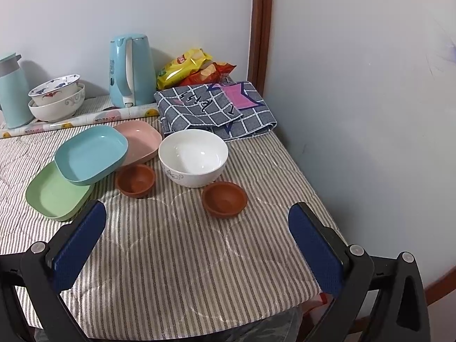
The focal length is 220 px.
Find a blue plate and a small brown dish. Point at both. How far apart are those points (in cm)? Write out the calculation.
Blue plate: pixel (92, 154), depth ≈ 39.0 cm
Small brown dish: pixel (225, 199), depth ≈ 34.2 cm
Gap across the image ≈ 26.1 cm
Depth gap = 39.0 - 34.2 = 4.8 cm
Distance = √(gap across the image² + depth gap²) = √(26.1² + 4.8²) = 26.5 cm
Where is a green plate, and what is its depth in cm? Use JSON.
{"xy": [50, 193], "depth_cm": 34.6}
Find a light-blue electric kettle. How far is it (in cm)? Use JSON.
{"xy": [132, 67], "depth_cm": 52.5}
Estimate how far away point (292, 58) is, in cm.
55.4
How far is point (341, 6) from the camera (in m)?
0.314
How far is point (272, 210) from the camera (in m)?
0.338
